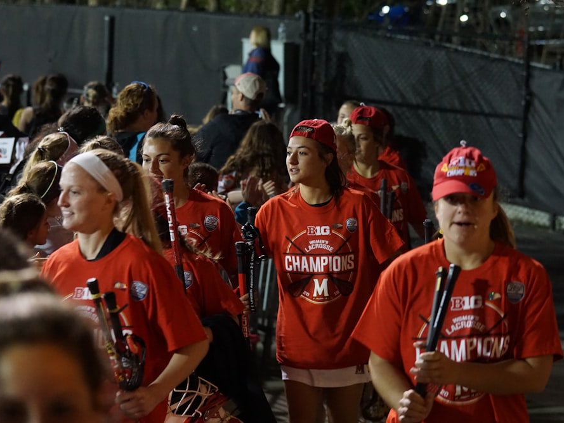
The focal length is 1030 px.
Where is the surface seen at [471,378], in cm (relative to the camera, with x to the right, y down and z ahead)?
(66, 58, 360)

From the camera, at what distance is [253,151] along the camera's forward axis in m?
7.24

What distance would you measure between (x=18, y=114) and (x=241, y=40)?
214 inches

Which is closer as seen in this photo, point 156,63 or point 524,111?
point 524,111

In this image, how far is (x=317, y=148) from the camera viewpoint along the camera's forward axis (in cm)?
576

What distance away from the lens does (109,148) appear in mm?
5524

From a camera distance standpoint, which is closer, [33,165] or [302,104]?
[33,165]

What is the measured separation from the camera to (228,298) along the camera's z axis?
15.1 feet

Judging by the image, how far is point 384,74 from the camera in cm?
1464

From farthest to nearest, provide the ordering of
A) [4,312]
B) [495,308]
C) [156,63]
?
[156,63] > [495,308] > [4,312]

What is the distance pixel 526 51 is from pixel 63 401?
11966mm

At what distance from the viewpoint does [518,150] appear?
13.6 m

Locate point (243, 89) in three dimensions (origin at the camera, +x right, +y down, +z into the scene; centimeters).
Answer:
(-33, -105, 879)

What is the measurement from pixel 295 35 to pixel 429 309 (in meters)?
11.9

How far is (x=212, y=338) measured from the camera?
14.7 feet

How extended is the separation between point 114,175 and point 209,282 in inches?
32.6

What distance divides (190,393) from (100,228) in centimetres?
114

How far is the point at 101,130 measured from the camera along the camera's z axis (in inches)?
280

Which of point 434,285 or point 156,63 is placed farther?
point 156,63

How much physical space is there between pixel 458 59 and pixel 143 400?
36.3ft

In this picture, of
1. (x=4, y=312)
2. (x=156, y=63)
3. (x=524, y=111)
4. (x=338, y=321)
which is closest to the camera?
(x=4, y=312)

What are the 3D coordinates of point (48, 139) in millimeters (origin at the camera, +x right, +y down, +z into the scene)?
(-1390, -427, 6118)

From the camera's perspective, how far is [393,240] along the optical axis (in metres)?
5.56
